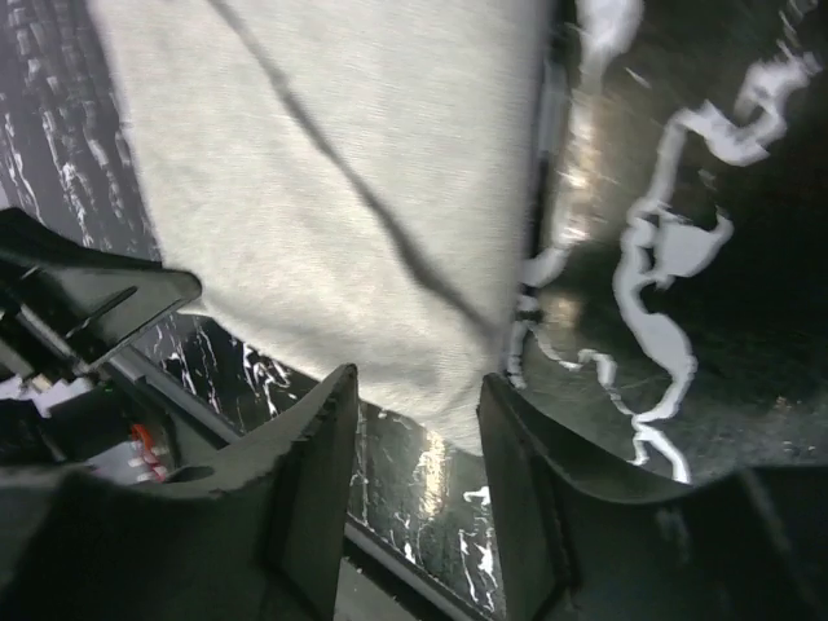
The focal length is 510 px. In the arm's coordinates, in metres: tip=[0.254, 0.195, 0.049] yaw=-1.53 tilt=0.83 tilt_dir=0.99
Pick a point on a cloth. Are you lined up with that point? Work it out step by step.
Cloth: at (331, 149)
Where the gripper would land if it went straight down: (497, 331)
Offset right in the picture ≈ -0.070 m
Offset up in the picture ≈ 0.058 m
Picture right, in the arm's axes = (cos(yaw), sin(yaw)) = (cos(-1.53), sin(-1.53)) = (0.041, -0.999)
Picture up, in the arm's axes = (-sin(yaw), cos(yaw)) = (0.999, 0.041)
Move = offset right × picture right + offset up × picture up = -0.070 × (0.041, -0.999) + 0.058 × (0.999, 0.041) = (0.055, 0.072) m
Goal = tip + move = (0.254, 0.195) + (0.055, 0.072) = (0.309, 0.267) m
Length of the move = √(0.055² + 0.072²) = 0.091 m
Lined up (within 0.02 m)? 0.091 ≥ 0.02, so no
